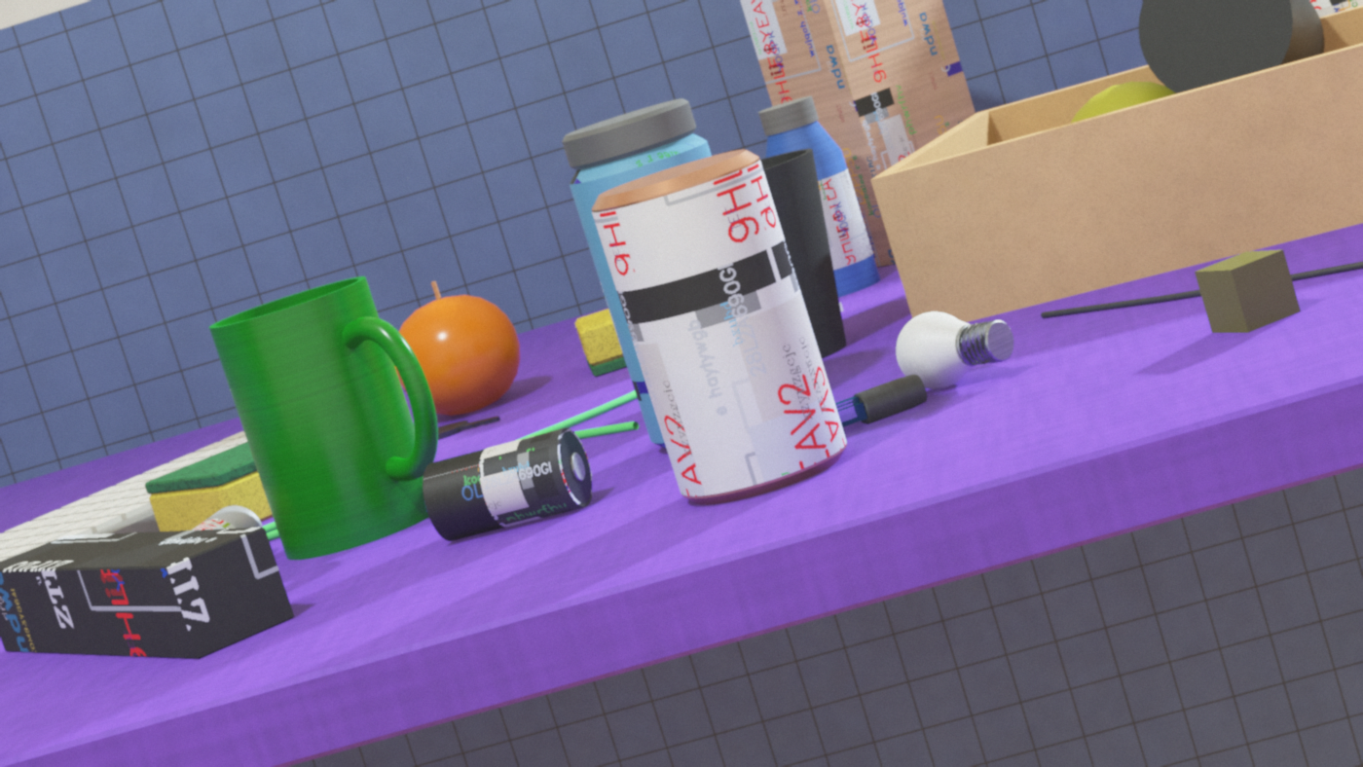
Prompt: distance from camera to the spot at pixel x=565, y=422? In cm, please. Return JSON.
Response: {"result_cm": 141.7}

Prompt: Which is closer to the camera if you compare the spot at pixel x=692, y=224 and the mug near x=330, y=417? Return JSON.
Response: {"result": "spot at pixel x=692, y=224"}

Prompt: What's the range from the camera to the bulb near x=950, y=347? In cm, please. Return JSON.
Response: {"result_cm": 118.5}

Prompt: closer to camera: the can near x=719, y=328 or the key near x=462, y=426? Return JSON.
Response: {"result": "can"}

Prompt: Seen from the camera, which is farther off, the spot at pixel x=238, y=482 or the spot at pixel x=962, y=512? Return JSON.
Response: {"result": "spot at pixel x=238, y=482"}

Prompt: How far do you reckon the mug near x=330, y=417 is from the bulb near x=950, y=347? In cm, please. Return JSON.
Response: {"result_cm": 27.0}

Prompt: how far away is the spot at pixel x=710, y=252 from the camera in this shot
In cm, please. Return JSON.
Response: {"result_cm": 108.3}

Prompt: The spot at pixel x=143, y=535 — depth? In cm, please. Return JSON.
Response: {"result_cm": 122.0}

